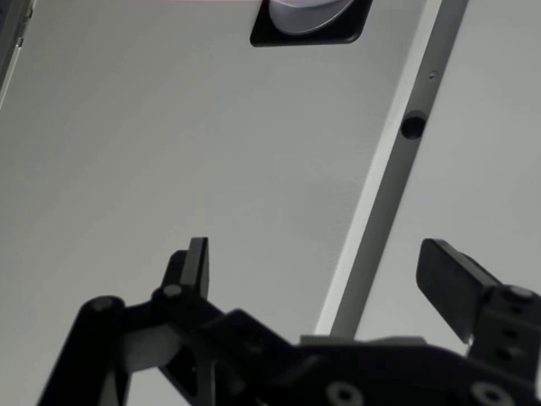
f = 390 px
I want to know how far the surface at (417, 387) is from the camera. (in meters) Round it. Digits only.
0.08

The surface at (53, 27) and the surface at (7, 102): distance? (in meters) Round it. Digits only.
0.14

Which one is more distant from the lens: the surface at (53, 27) or the surface at (470, 45)?
surface at (53, 27)

Which has the lower depth value, the surface at (174, 135) or the surface at (456, 182)?
surface at (456, 182)

Can you tell how far the surface at (287, 226) is from the camera? (in meters) Round it. Digits only.
0.26

